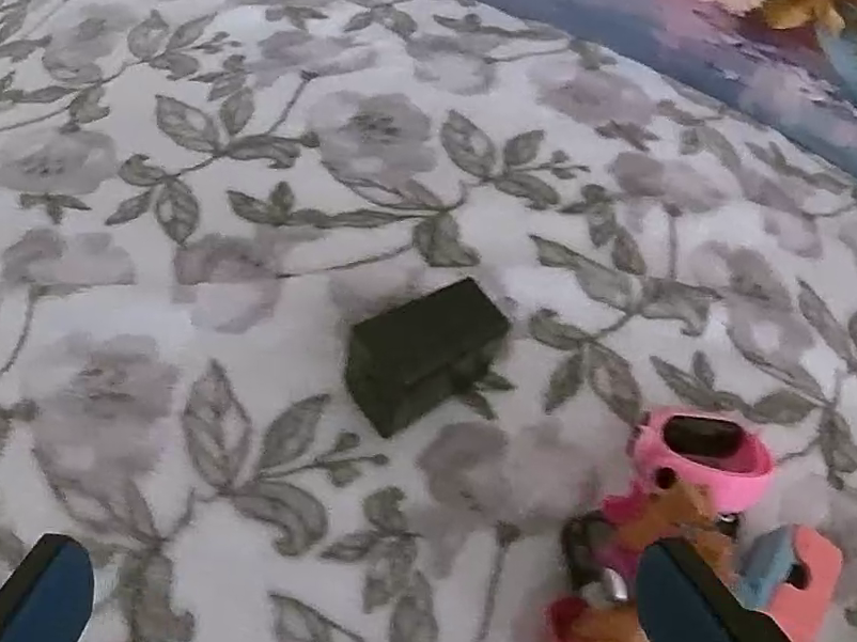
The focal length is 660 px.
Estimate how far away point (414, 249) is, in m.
0.282
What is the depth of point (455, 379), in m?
0.234
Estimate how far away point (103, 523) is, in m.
0.218
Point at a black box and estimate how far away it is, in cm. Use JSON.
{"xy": [424, 350], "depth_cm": 21.8}
